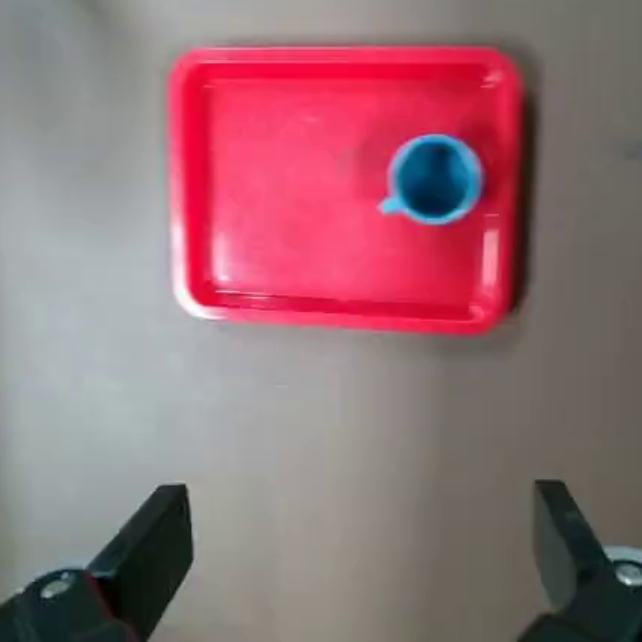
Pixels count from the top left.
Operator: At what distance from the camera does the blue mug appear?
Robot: approx. 55.3 centimeters
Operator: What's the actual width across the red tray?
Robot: approx. 34.2 centimeters
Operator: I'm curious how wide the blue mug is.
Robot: approx. 8.3 centimeters
